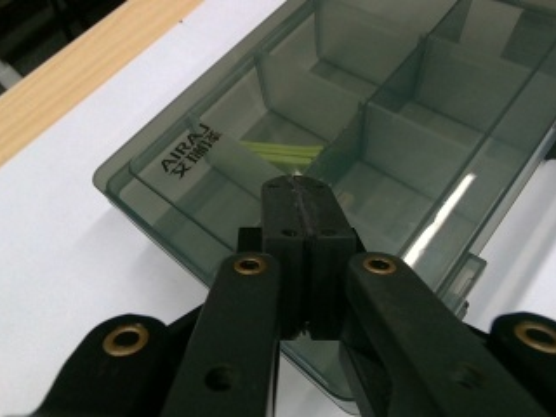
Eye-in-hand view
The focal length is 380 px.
How far is pixel <483, 164> from where the picture was taken? Roughly is fine. Reply in plain English.
Pixel <483, 164> lies at roughly 14 centimeters from the camera.
What is the distance between pixel <185, 66> and pixel <483, 164>, measured point to point? Roughly is fine. Reply in plain English.
The distance from pixel <185, 66> to pixel <483, 164> is 19 centimeters.
Is pixel <99, 237> in excess of 40 centimeters from the lens? True or false?
False
Given 8.8 centimeters, is pixel <0, 297> nearer the camera than that? True or false?
False
